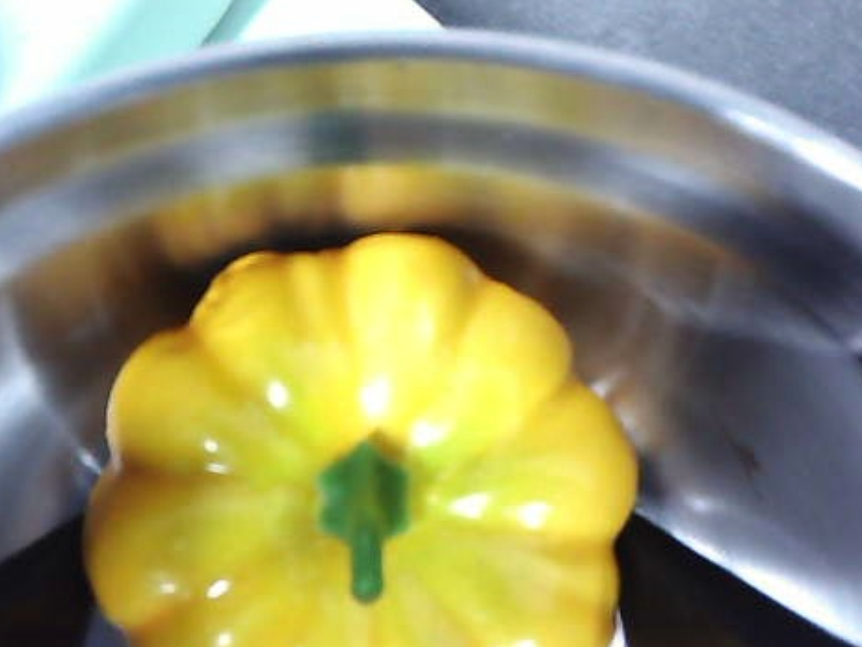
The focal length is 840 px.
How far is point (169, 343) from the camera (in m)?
0.108
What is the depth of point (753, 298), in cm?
11.1
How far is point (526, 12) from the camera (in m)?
0.208
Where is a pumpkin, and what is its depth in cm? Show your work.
Pixel: (361, 506)
Edge pixels: (107, 471), (611, 552)
Apparent span = sqrt((611 - 107)**2 + (552 - 471)**2) = 510 px
Real span ~ 6.4 cm
Depth = focal length * real span / apparent span = 840 * 6.4 / 510 = 10.5 cm
